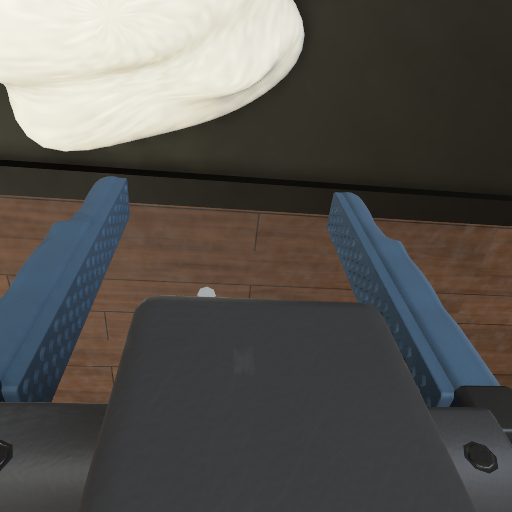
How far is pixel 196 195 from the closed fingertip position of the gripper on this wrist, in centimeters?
25.8

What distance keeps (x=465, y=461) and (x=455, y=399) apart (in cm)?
2.6

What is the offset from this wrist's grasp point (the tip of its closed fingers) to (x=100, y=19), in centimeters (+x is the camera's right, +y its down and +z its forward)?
(-10.5, -15.4, 13.8)

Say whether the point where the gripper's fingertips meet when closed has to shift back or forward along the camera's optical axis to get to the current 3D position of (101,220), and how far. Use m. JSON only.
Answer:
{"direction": "back", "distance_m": 0.039}

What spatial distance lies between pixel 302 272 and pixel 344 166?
1.00 meters

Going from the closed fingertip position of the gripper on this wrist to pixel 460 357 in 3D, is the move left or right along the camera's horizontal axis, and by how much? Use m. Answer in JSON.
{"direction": "right", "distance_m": 0.055}

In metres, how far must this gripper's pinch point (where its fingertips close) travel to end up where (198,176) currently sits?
0.26

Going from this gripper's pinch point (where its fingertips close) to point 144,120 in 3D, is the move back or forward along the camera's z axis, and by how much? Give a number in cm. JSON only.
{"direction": "forward", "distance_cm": 19.5}

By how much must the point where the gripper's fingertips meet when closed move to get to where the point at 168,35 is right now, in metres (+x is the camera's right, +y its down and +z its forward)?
(-0.057, -0.148, 0.149)

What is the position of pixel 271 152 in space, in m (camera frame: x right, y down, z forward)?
(0.016, -0.104, 0.414)

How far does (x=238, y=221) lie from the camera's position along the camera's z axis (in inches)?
50.75

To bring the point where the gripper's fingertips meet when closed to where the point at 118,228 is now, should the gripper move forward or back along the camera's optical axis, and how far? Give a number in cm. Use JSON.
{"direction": "back", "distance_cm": 2.2}

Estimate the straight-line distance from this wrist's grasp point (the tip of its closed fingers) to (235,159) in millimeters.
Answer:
260

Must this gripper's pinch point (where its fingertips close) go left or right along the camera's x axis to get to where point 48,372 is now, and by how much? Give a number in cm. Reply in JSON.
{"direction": "left", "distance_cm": 3.4}

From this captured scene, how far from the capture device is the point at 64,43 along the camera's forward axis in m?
0.31

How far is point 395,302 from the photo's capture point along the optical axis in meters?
0.11

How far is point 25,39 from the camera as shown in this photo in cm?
30.9

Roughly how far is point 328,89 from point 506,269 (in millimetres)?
1369

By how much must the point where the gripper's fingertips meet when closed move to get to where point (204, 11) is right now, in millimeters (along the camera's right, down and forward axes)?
(-29, -164, 144)

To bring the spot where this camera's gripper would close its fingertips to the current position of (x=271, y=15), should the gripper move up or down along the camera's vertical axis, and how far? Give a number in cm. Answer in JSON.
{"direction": "up", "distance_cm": 16.9}
